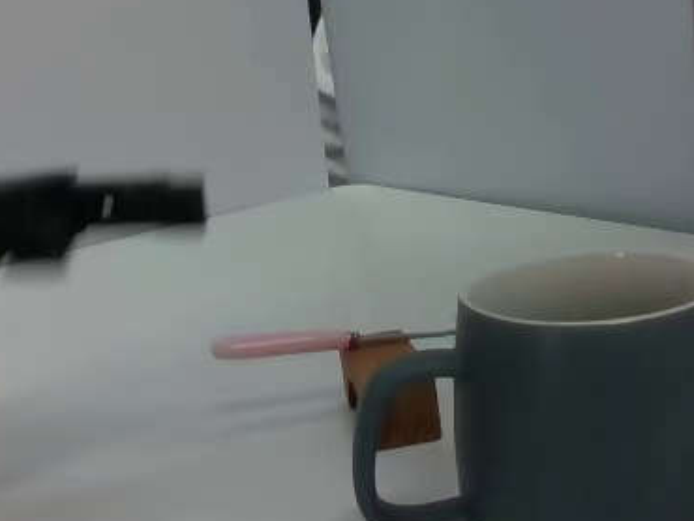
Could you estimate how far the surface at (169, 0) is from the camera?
0.937m
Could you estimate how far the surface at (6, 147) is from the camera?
0.891m
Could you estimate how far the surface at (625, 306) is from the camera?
0.382m
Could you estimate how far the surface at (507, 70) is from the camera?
0.854m
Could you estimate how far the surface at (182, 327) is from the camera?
0.676m
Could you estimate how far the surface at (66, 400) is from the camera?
0.573m
